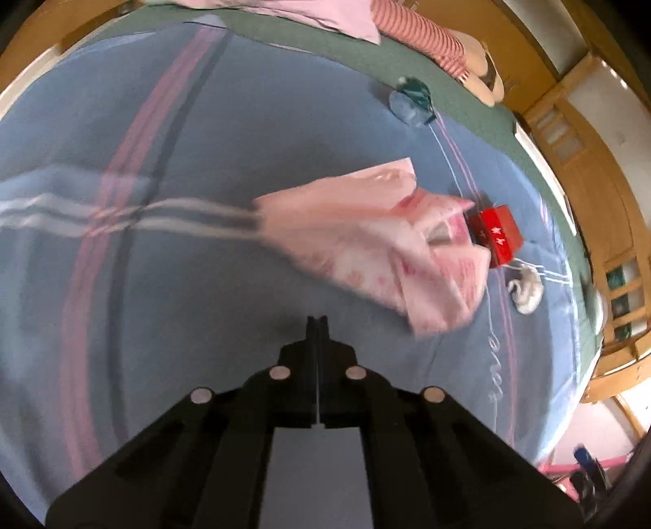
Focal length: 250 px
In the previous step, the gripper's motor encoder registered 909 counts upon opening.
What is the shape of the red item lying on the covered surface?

The red item is box-shaped, with flat faces and straight edges.

Work out how far the spot at (413, 99) is from the camera's viewpoint. Measure in cm. Return JSON.

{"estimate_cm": 21.6}

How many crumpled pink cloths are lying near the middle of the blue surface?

There is one crumpled pink cloth near the middle of the blue surface.

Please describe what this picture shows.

A black gripper is positioned above a blue striped cloth on which a crumpled pink fabric, a red box and a few other small items lie, with a person's hand and wooden chairs visible near the edges.

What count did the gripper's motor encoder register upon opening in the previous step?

The motor encoder registered 909 counts.

